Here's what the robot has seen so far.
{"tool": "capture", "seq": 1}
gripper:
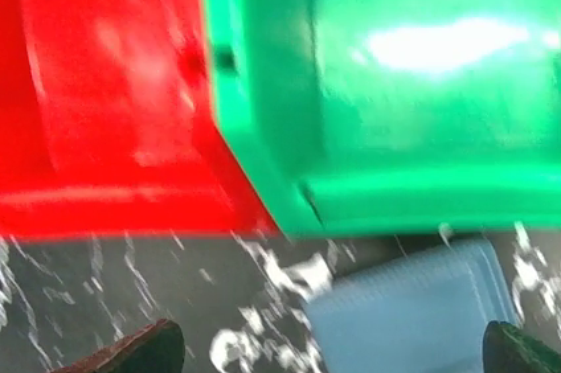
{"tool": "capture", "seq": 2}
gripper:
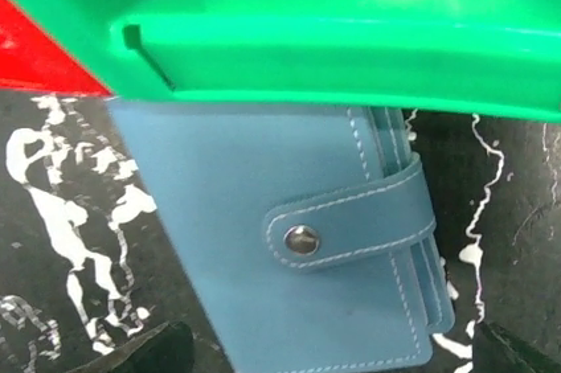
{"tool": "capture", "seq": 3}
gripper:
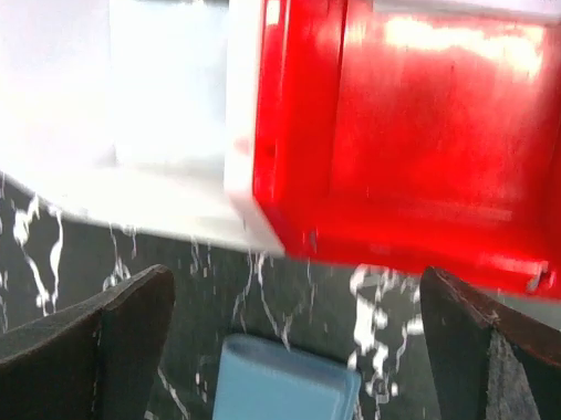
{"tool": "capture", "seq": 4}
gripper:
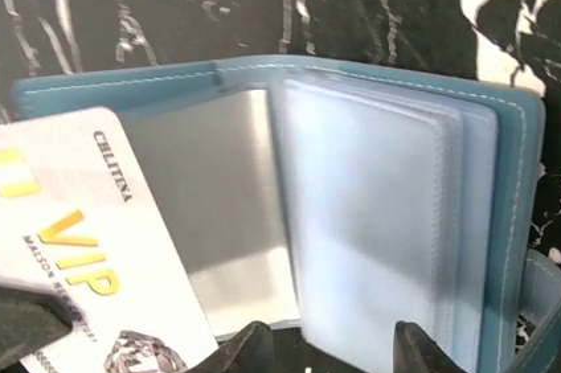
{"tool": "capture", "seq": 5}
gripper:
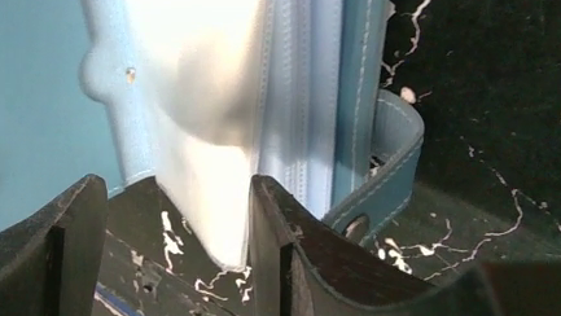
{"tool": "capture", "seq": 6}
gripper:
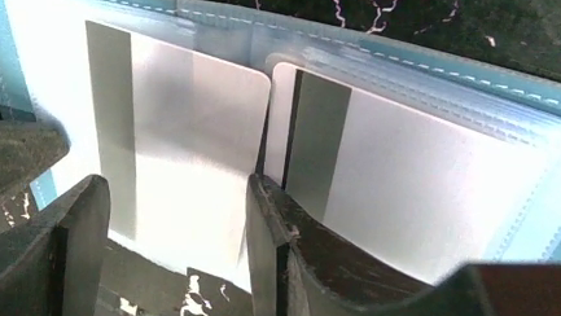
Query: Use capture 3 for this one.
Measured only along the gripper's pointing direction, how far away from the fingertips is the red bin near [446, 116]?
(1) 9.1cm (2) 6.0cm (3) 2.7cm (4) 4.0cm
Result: 1
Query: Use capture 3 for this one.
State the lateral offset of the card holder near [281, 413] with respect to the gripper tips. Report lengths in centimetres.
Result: Left by 1.2cm
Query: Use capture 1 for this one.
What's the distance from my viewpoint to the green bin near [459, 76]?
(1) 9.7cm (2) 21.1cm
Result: 2
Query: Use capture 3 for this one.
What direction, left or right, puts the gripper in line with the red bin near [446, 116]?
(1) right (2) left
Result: 1
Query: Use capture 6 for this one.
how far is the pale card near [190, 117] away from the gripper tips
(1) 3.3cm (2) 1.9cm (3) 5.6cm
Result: 2
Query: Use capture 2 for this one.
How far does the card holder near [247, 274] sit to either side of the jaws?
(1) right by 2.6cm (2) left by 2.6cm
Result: 2
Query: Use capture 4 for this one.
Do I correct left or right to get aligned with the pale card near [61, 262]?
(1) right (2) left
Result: 2
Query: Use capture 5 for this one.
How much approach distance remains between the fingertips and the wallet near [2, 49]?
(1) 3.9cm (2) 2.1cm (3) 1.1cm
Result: 1
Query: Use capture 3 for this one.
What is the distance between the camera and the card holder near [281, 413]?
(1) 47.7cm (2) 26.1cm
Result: 2
